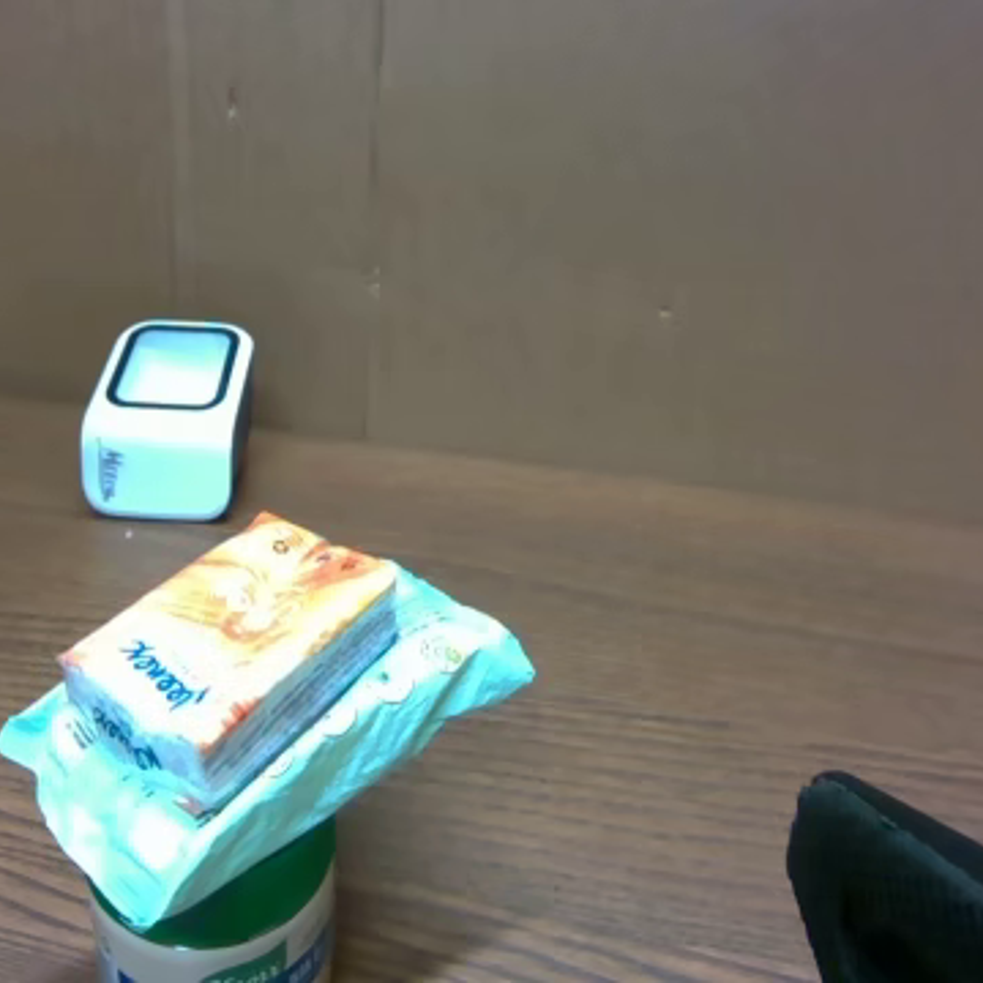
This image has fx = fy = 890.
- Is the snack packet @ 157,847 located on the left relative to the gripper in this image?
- Yes
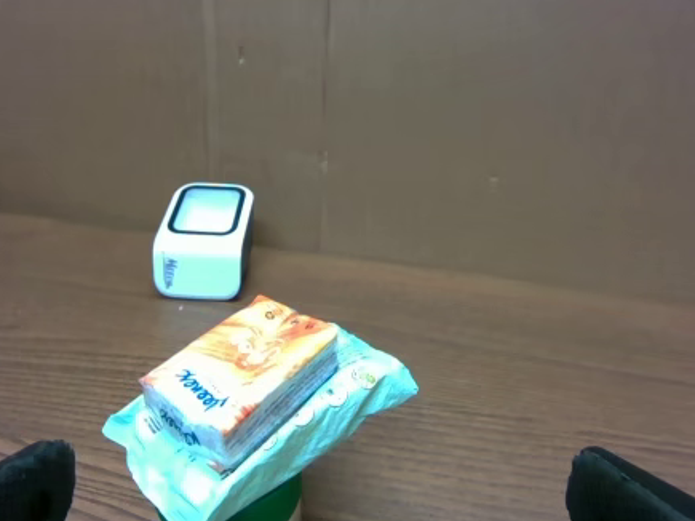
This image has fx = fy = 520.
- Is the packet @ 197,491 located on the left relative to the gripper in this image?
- Yes
